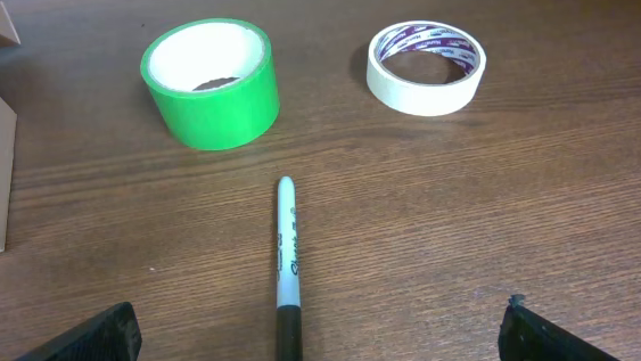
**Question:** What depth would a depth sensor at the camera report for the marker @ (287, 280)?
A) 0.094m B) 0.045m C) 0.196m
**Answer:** C)

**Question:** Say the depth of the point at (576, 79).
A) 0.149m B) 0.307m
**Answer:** B)

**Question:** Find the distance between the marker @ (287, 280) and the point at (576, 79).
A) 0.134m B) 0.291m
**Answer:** B)

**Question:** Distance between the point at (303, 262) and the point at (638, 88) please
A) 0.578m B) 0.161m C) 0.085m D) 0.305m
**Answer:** D)

